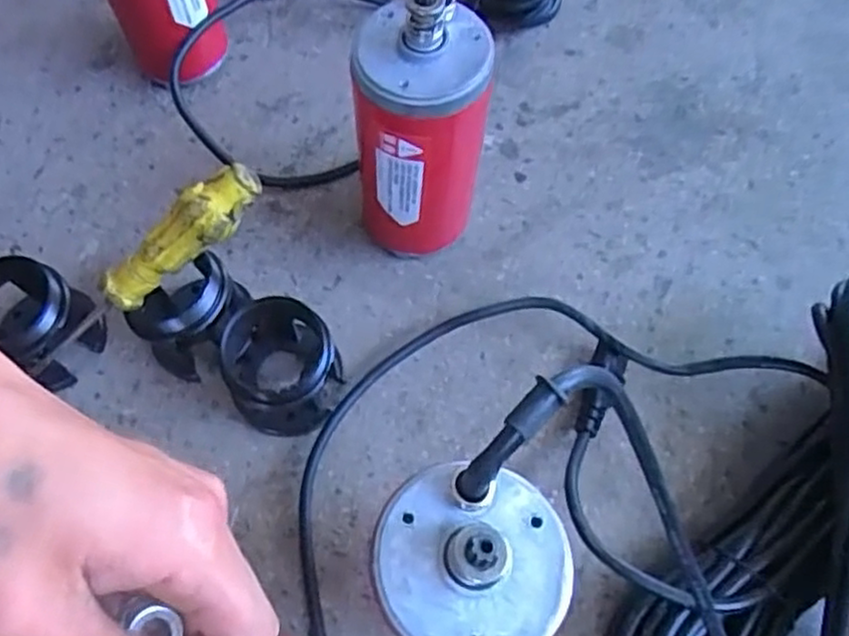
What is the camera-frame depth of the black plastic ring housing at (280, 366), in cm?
44.9
